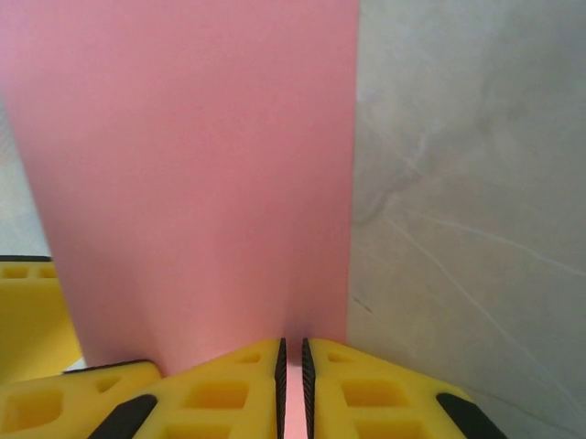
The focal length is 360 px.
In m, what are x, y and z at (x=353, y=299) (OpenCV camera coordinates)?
(0.014, 0.017, 0.080)

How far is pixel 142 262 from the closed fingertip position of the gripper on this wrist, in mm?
56

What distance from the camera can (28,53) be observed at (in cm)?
9.5

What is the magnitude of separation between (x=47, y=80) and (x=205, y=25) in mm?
55

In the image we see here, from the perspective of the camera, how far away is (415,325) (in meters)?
0.07

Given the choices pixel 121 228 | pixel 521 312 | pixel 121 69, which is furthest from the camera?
pixel 121 228

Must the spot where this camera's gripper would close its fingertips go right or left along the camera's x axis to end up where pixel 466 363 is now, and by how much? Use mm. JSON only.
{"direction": "right", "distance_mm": 33}

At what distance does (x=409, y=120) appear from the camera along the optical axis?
0.06 metres

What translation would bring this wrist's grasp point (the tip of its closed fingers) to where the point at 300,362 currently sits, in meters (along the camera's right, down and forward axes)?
(0.002, 0.002, 0.002)

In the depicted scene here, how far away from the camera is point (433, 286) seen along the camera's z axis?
0.07 metres

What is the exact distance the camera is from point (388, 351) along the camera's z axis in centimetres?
7.9

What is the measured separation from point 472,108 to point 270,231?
48 millimetres

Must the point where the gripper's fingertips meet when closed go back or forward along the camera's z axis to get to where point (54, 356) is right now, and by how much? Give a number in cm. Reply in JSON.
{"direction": "forward", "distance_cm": 3.7}

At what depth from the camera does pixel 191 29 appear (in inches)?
2.99

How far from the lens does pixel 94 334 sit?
0.403ft

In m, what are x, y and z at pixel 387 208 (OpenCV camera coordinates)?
(0.019, -0.002, 0.069)

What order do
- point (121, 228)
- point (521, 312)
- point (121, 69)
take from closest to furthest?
point (521, 312) < point (121, 69) < point (121, 228)

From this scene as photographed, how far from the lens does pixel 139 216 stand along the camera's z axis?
10.7 cm

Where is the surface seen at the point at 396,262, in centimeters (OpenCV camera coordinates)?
(2.1, 0.8, 7.1)

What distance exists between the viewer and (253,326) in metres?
0.10

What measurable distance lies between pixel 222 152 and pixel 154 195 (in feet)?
0.10

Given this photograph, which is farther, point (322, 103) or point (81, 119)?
point (81, 119)

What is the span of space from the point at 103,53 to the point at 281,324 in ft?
0.27

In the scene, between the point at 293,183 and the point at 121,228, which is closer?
the point at 293,183

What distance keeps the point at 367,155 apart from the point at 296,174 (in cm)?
1.6

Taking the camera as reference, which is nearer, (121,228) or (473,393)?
(473,393)

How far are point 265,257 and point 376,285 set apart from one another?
0.03 metres
